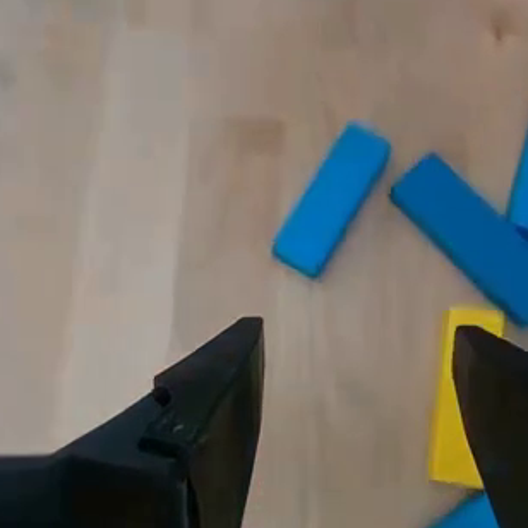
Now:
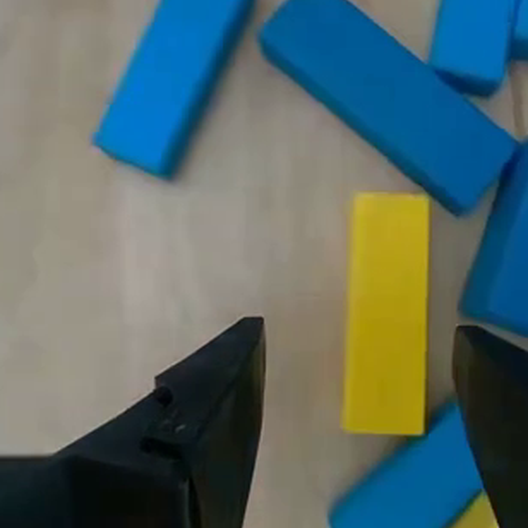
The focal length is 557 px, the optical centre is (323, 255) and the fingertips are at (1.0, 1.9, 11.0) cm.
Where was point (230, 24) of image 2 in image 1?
[370, 178]
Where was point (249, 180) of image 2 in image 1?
[373, 288]
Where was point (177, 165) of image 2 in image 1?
[323, 271]
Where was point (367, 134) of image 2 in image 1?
[461, 264]
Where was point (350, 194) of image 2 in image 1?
[445, 307]
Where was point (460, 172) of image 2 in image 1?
[524, 296]
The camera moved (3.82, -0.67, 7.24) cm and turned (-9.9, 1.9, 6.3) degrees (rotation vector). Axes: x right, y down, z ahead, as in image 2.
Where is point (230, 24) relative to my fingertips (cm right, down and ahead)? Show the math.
In image 1: (370, 178)
Lens distortion: small
Without the rotation = (370, 178) rotated by (9.9, -1.9, -6.3) degrees = (338, 73)
Disparity in x = 338 − 230 = 108 px
Pixels from centre = 338 − 323 = 15 px
Depth = (focal length × move right − pixels from centre × move ahead) / disparity = (557 × 3.82 − 15 × 7.24) / 108 = (2127.74 − 108.6) / 108 = 2019.14 / 108 = 18.7 cm
Right of the camera = (x − centre x) × depth / focal length = (230 − 323) × 18.7 / 557 = -3.1 cm
Down from the camera = (y − centre y) × depth / focal length = (24 − 255) × 18.7 / 557 = -7.8 cm
From the fingertips = (right, down, depth) − fingertips = (-3.1, -7.8, 18.7) − (1.0, 1.9, 11.0) = (-4.1, -9.7, 7.7) cm
Would closing now pinch that exact spot? no
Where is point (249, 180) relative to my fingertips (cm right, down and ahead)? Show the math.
In image 1: (373, 288)
Lens distortion: small
Without the rotation = (373, 288) rotated by (9.9, -1.9, -6.3) degrees = (353, 187)
Disparity in x = 353 − 249 = 104 px
Pixels from centre = 353 − 323 = 30 px
Depth = (focal length × move right − pixels from centre × move ahead) / disparity = (557 × 3.82 − 30 × 7.24) / 104 = (2127.74 − 217.2) / 104 = 1910.54 / 104 = 18.4 cm
Right of the camera = (x − centre x) × depth / focal length = (249 − 323) × 18.4 / 557 = -2.4 cm
Down from the camera = (y − centre y) × depth / focal length = (180 − 255) × 18.4 / 557 = -2.5 cm
From the fingertips = (right, down, depth) − fingertips = (-2.4, -2.5, 18.4) − (1.0, 1.9, 11.0) = (-3.4, -4.4, 7.4) cm
Would closing now pinch that exact spot? no
